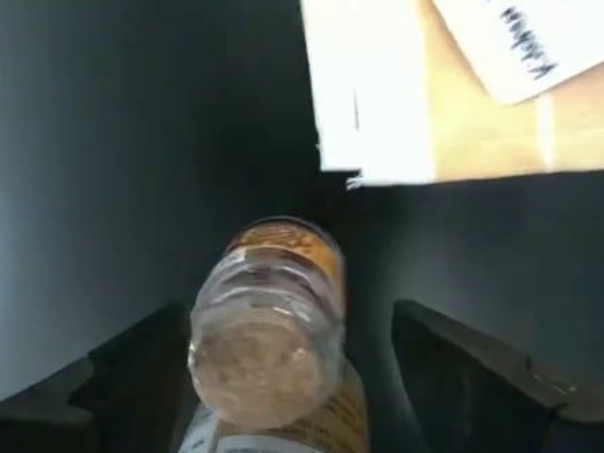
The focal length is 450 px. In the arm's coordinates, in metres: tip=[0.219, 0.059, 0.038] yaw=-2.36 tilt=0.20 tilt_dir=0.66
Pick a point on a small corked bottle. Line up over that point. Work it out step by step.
Small corked bottle: pixel (268, 327)
Spot straight below the gripper: (293, 317)
Offset right in the image ≈ -0.005 m
Offset up in the image ≈ 0.001 m
Image right, in the arm's axes = (cos(yaw), sin(yaw)) = (cos(-2.36), sin(-2.36)) = (-0.710, -0.704)
Image up, in the arm's axes = (-sin(yaw), cos(yaw)) = (0.704, -0.710)
Move = offset right · image right + offset up · image up = -0.005 · (-0.710, -0.704) + 0.001 · (0.704, -0.710) = (0.004, 0.003) m
Target = tip + move = (0.219, 0.059) + (0.004, 0.003) = (0.223, 0.062) m
Distance to move = √(0.004² + 0.003²) = 0.005 m
Lined up before moving (within 0.02 m)? 0.005 < 0.02, so yes
